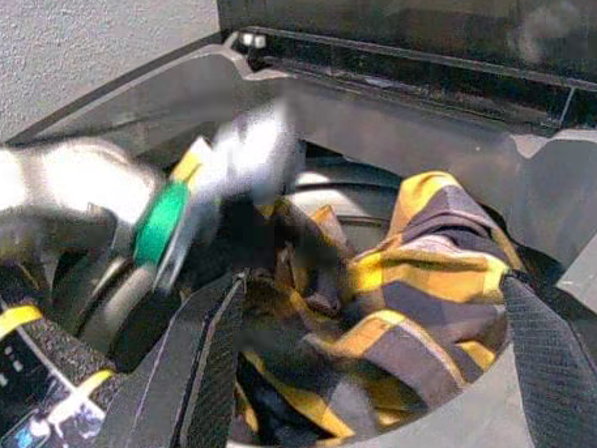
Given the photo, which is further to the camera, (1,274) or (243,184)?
(1,274)

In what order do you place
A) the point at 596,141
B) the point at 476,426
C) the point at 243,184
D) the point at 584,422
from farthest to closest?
the point at 596,141 → the point at 243,184 → the point at 476,426 → the point at 584,422

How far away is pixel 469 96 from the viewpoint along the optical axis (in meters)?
0.363

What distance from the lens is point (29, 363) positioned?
0.809ft

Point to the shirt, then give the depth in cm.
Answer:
[421,293], 32.3 cm

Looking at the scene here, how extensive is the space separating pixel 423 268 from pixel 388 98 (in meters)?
0.147

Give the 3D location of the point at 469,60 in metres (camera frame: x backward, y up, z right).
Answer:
(-0.356, 0.112, 0.117)

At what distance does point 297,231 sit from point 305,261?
25 millimetres

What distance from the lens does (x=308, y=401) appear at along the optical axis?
308 millimetres

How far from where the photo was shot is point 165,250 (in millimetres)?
272

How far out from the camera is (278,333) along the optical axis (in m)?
0.350

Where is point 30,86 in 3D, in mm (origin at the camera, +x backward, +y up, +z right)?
(-495, 128, -249)

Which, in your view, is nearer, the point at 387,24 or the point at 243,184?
the point at 243,184

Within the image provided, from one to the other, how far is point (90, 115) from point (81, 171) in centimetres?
25.1

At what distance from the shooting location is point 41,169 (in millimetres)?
262

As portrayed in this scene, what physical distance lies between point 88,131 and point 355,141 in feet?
0.816

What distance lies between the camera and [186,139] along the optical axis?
21.17 inches

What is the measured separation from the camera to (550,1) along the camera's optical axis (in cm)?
31.3
